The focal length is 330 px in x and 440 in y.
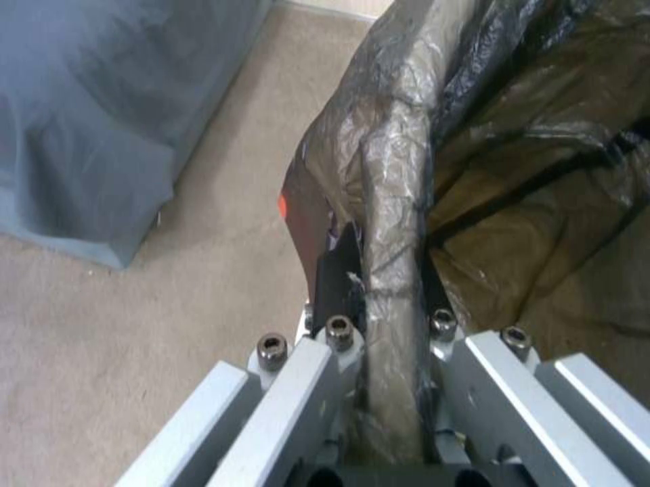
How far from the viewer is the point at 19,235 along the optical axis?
591mm

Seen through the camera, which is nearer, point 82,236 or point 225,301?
point 82,236

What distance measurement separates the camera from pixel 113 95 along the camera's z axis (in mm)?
421

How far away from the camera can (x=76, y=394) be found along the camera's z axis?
1.634 feet

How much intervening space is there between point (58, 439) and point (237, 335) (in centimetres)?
26.8

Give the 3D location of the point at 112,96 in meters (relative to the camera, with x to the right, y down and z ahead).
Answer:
(-0.271, -0.145, 0.421)

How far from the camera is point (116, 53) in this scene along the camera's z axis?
423mm

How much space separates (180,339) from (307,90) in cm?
54.3

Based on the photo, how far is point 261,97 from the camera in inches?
32.33

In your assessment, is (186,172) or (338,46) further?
(338,46)

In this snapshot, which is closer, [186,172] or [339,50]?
[186,172]

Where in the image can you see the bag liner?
(395, 203)

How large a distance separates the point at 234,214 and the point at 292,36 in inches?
19.91

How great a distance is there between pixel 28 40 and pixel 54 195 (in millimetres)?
133

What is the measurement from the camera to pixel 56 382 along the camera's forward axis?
19.87 inches

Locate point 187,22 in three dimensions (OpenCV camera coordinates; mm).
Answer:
(-227, -279, 544)

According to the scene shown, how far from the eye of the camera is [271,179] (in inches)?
27.57

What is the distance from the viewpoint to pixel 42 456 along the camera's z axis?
1.509ft
